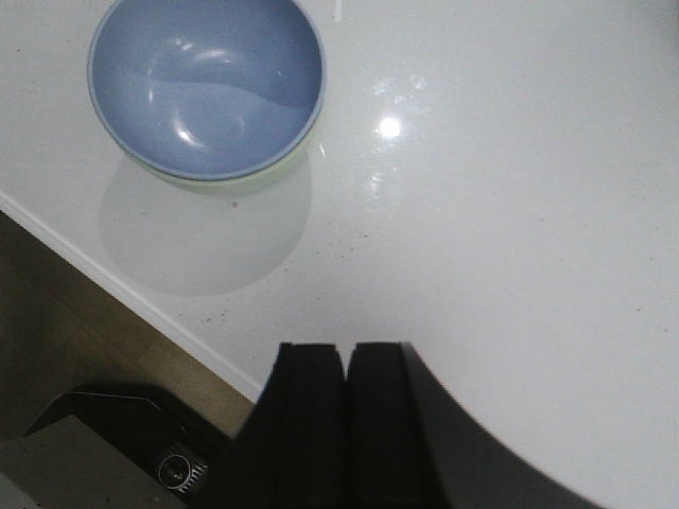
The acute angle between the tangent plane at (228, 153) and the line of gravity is 82 degrees.
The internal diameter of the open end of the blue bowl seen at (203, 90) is 13 cm.
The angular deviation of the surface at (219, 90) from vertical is 77 degrees.
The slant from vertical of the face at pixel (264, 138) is 66 degrees.
